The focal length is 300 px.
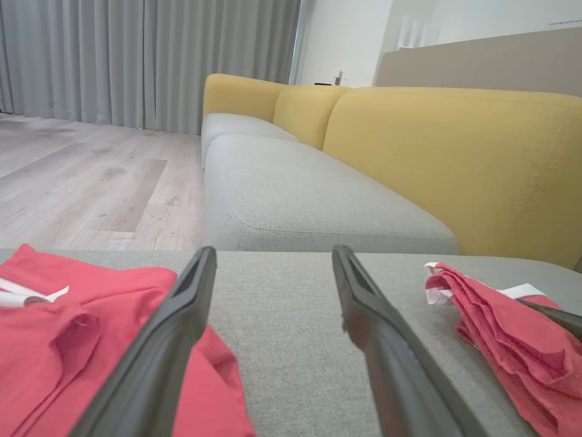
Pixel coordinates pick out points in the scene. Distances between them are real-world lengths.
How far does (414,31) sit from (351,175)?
122.6 centimetres

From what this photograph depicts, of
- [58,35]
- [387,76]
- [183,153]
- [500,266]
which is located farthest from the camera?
[58,35]

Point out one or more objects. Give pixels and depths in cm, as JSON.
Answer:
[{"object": "crumpled garment", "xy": [5, 346], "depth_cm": 14.4}, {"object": "folded garment", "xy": [497, 340], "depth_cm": 22.0}, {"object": "grey sofa seat", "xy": [297, 200], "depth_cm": 64.9}]

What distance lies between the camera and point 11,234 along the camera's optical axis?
3.022ft

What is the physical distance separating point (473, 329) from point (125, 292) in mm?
265

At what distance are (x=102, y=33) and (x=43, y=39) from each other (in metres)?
0.553

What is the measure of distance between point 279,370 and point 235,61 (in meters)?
3.552

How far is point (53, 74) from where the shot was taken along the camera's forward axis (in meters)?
2.763

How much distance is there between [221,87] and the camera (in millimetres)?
2555

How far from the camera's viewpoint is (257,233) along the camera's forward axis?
555 mm

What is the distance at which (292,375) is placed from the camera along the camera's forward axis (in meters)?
0.200

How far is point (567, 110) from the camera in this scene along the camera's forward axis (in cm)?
61.8

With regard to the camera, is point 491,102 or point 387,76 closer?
point 491,102

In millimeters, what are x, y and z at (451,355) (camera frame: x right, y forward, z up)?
(134, 248, -115)

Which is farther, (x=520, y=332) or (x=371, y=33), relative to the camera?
(x=371, y=33)

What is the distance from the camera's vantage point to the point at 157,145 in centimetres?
251.4

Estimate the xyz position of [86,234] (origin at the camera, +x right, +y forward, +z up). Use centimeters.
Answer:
(-73.8, 101.4, -5.7)

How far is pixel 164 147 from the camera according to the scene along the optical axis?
2474 millimetres
